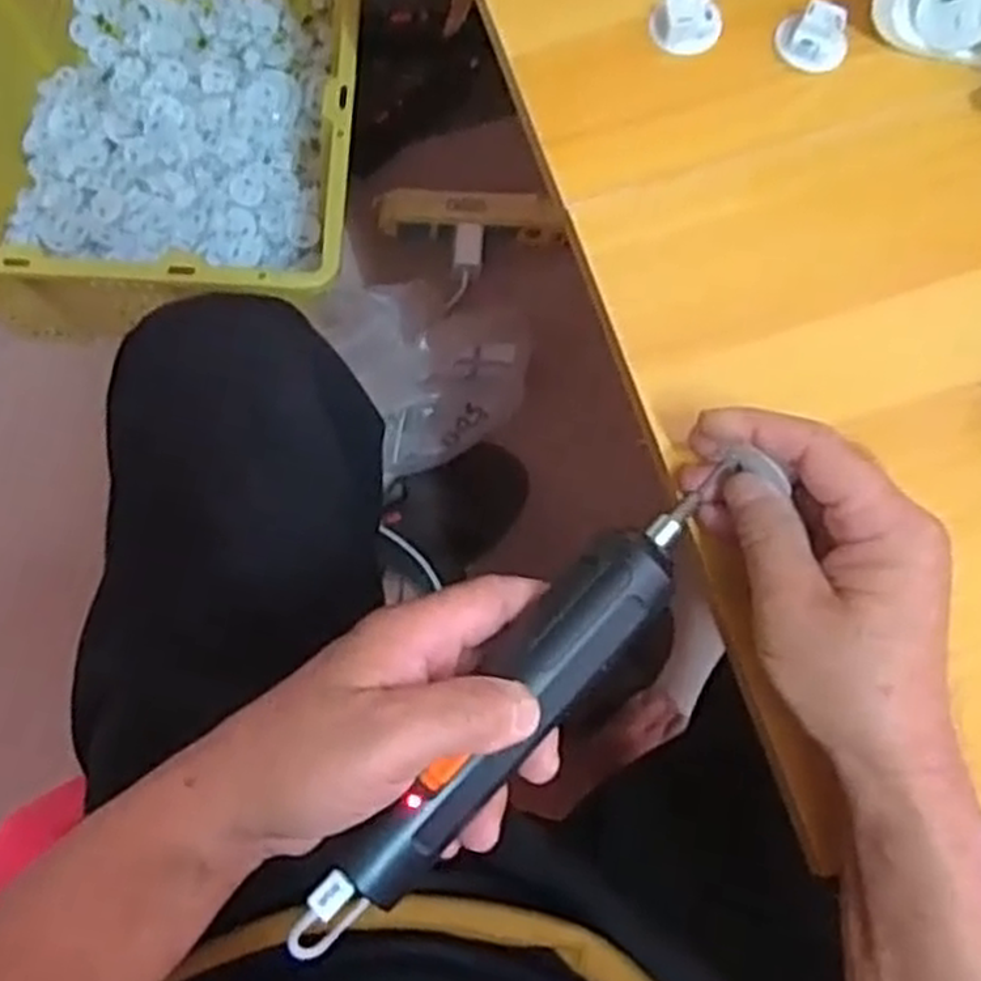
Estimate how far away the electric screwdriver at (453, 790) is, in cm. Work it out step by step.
Edge pixels: (710, 480), (288, 946)
Real size across the view ≈ 23.4 cm
Size in the image = sqrt((710 - 288)^2 + (946 - 480)^2) = 629 px
Focal length ≈ 950 px
Distance = focal length * real size / size in the image = 950 * 23.4 / 629 = 35.3 cm
